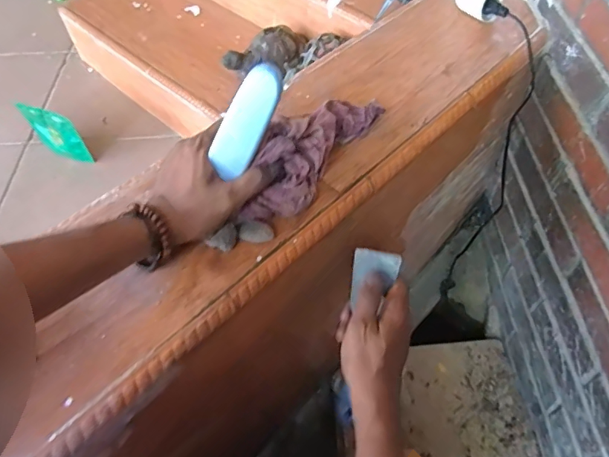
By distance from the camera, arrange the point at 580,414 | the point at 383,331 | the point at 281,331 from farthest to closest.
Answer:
the point at 580,414 > the point at 281,331 > the point at 383,331

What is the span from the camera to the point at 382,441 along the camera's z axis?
1.381ft

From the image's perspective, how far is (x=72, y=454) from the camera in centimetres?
38.9

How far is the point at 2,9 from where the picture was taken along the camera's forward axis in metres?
1.594

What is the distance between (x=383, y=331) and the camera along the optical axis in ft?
1.494

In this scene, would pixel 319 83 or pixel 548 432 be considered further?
pixel 548 432

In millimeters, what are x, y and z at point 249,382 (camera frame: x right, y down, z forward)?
(-68, 190, 598)

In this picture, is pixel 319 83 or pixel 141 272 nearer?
pixel 141 272

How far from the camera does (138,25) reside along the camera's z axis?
1274 millimetres

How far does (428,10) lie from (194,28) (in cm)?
75.4

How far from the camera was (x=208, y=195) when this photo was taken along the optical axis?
0.429m

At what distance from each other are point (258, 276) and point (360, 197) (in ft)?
0.473

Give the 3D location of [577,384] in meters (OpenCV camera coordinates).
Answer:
(0.375, 0.215, 0.645)

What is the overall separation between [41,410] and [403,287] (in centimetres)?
34.0

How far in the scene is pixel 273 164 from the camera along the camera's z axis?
45.6 centimetres

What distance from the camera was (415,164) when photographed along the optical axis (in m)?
0.572

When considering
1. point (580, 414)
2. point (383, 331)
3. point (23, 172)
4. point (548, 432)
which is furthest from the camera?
point (23, 172)

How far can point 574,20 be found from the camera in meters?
0.619

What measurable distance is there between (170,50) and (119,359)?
3.416 feet

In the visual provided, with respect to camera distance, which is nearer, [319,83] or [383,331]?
[383,331]

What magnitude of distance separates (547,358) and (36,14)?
1.701 metres

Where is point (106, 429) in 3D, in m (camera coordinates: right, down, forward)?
(-0.164, 0.166, 0.404)

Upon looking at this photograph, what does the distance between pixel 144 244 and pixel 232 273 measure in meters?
0.088
